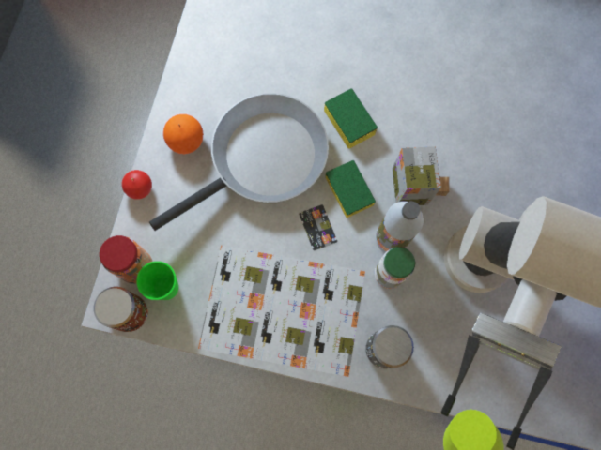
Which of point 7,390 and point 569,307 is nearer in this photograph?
point 569,307

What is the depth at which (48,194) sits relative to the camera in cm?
205.4

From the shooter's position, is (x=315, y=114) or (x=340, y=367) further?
(x=315, y=114)

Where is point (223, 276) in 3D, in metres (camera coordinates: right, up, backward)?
(-0.153, -0.103, -1.206)

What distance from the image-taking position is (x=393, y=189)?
1.257m

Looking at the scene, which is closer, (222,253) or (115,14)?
(222,253)

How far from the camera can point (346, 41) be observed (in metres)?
1.344

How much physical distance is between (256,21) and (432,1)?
0.403 m

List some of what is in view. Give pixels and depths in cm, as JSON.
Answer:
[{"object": "jar", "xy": [123, 258], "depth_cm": 108.0}, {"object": "pan", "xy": [262, 152], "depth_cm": 127.0}]

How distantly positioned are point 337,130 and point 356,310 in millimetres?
382

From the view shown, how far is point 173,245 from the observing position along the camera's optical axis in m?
1.221

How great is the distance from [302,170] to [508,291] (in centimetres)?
48.4

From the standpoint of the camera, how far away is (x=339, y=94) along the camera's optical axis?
1.311 metres

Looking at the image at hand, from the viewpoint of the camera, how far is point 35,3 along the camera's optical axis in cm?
224.1

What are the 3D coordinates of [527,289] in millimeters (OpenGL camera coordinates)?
(333, -94, -883)

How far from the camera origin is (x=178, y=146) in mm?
1215

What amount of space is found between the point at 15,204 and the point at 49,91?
429 mm

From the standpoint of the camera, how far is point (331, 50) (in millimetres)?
1338
